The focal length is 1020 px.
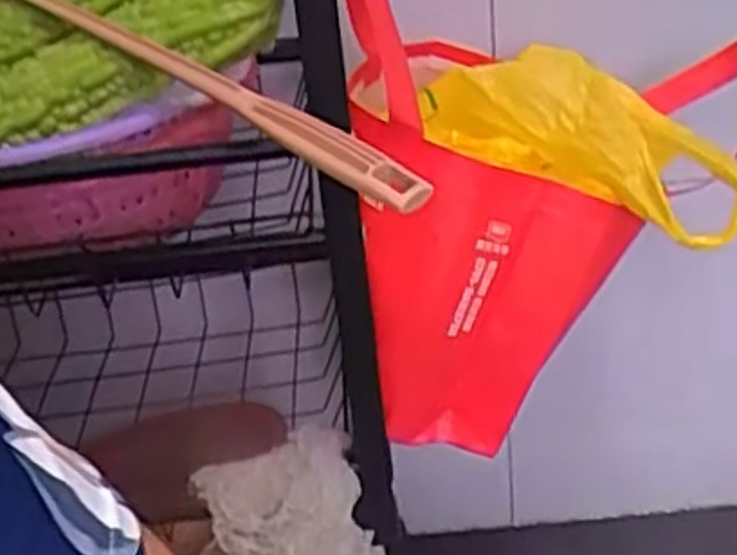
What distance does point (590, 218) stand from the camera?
2.124ft

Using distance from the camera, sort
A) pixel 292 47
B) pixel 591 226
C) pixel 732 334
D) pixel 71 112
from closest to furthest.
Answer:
pixel 71 112 < pixel 591 226 < pixel 292 47 < pixel 732 334

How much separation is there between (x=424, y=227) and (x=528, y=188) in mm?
71

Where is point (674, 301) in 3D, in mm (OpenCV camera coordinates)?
(336, 27, 1109)

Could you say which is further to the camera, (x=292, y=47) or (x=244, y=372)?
(x=244, y=372)

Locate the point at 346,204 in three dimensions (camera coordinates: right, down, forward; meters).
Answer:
(-0.012, -0.040, 0.555)

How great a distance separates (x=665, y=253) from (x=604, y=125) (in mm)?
496

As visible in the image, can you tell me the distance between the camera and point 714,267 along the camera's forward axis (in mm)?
1043

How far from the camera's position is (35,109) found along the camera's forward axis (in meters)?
0.552

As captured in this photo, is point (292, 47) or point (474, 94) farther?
point (292, 47)

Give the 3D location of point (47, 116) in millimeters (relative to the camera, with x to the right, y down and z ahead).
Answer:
(-173, -87, 554)

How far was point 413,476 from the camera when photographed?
108.5 centimetres

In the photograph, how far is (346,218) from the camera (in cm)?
56.3

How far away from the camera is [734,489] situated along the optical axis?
1136mm

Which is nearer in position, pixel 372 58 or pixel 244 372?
pixel 372 58

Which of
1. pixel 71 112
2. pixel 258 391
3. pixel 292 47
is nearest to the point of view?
pixel 71 112

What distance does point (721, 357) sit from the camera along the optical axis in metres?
1.108

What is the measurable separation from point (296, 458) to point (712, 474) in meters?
0.682

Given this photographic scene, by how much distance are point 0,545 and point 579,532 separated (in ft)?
3.006

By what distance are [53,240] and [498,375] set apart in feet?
0.985

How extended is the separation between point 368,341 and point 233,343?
0.287 meters

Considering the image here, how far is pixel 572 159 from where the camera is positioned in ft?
2.093

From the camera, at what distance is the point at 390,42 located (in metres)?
0.628
